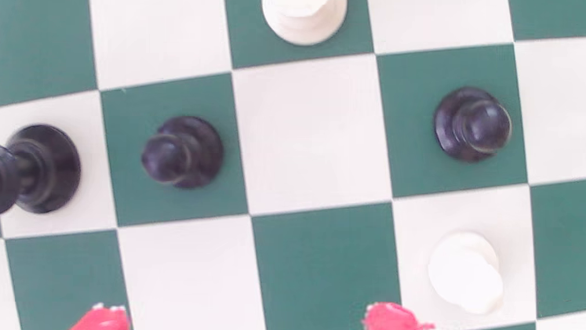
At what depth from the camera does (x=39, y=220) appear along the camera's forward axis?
0.193 meters

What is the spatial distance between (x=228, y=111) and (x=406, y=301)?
2.72 inches

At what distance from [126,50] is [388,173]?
0.077 metres

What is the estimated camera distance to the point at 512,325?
0.186 meters

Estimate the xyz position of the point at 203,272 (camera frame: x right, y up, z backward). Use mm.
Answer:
(-24, -29, -191)

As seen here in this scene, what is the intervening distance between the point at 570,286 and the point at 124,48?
139mm

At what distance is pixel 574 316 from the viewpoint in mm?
185

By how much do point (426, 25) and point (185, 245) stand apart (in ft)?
0.285

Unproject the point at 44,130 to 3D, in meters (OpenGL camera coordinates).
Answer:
(-0.068, 0.010, -0.187)

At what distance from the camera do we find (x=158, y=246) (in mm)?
191

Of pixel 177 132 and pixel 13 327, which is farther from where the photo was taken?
pixel 13 327

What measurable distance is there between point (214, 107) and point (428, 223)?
0.210 feet

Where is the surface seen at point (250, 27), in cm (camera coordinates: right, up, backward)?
(-1.1, 3.6, -18.5)

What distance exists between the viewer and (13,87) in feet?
0.626

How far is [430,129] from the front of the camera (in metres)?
0.184

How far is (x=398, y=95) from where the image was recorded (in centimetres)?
18.4

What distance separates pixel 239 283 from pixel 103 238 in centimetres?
4.0

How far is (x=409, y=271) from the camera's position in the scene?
18.7cm

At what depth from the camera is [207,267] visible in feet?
0.626
